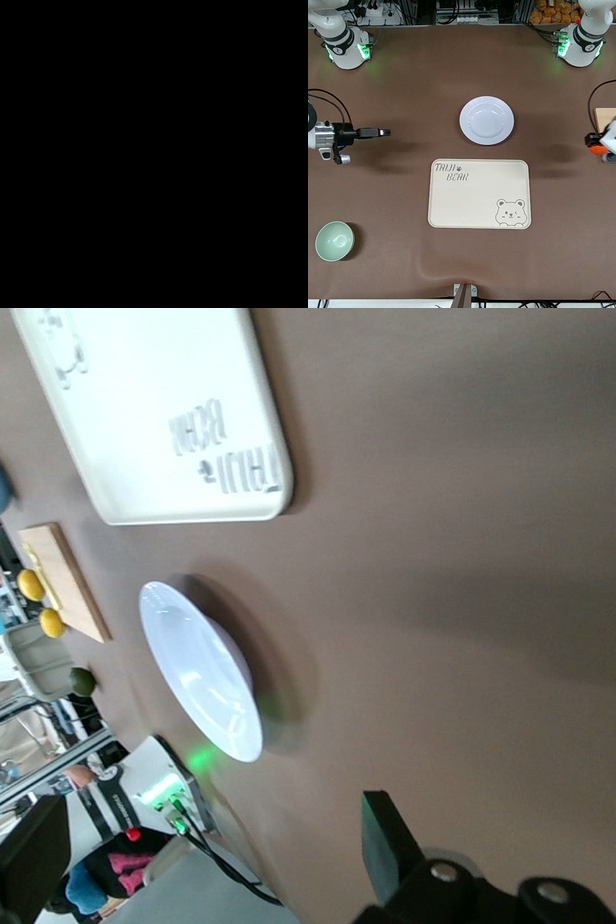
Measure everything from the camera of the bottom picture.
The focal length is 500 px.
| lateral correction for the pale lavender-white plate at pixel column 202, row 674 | Left: 4.2 centimeters. |
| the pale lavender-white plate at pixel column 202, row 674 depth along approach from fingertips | 43.0 centimeters. |
